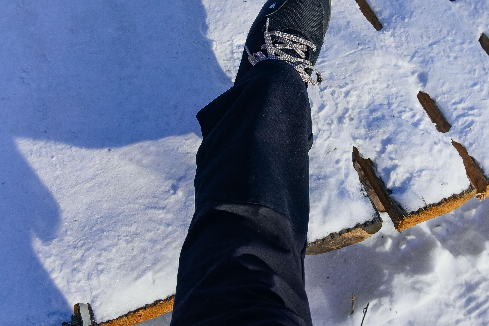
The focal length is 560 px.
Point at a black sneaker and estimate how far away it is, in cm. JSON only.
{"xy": [290, 29], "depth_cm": 78.6}
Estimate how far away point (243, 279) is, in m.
0.524
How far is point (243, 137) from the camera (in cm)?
61.3
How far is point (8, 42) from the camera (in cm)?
80.8
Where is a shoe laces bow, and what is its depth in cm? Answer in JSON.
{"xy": [282, 56], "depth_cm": 75.5}
